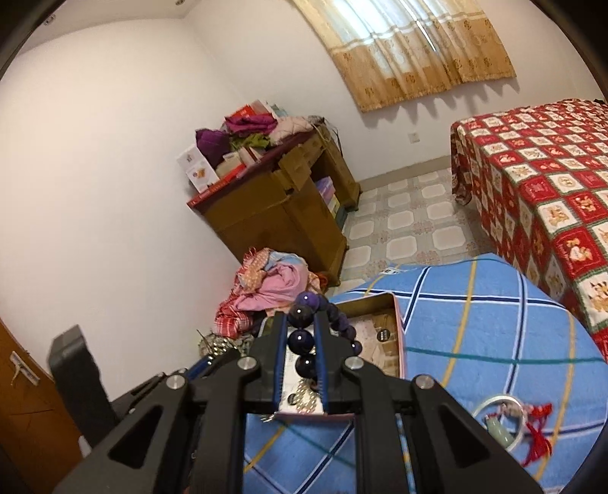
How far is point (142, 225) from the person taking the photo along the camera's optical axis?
3.247ft

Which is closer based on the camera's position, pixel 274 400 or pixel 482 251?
pixel 274 400

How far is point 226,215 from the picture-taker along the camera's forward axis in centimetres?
125.1

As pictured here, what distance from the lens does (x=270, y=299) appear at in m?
1.15

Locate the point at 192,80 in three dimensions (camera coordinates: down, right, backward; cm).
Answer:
(-143.6, -83.6, -131.3)

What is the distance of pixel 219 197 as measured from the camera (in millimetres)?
1165

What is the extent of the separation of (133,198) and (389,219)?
1.61 metres

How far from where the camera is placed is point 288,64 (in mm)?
1451

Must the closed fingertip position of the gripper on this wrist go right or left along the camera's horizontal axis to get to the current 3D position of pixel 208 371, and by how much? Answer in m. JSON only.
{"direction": "left", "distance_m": 0.073}

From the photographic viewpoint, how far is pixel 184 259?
1.18 metres

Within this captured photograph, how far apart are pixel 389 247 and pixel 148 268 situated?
1353mm

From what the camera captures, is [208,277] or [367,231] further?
[367,231]

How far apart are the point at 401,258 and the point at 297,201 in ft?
2.13

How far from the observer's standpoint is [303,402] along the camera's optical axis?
260 mm

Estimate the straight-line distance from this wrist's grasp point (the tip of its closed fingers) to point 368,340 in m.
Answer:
0.20

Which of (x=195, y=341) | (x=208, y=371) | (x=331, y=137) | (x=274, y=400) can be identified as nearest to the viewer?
(x=274, y=400)

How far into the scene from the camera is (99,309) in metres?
0.73

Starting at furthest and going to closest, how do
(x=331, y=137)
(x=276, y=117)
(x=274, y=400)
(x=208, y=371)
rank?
(x=331, y=137), (x=276, y=117), (x=208, y=371), (x=274, y=400)

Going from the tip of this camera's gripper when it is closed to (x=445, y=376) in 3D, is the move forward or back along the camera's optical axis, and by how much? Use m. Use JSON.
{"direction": "forward", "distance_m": 0.063}

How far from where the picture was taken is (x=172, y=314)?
1.05 m

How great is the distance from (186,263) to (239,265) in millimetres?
395

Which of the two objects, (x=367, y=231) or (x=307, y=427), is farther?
(x=367, y=231)

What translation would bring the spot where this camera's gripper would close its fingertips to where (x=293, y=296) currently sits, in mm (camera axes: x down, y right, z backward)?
(145, -15, -1009)

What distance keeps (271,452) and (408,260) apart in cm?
116.9

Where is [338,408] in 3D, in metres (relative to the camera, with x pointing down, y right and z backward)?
(0.047, 0.013, -0.062)

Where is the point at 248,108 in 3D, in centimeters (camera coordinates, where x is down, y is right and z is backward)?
(-111.0, -35.5, -142.4)

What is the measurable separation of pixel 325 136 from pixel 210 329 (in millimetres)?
1597
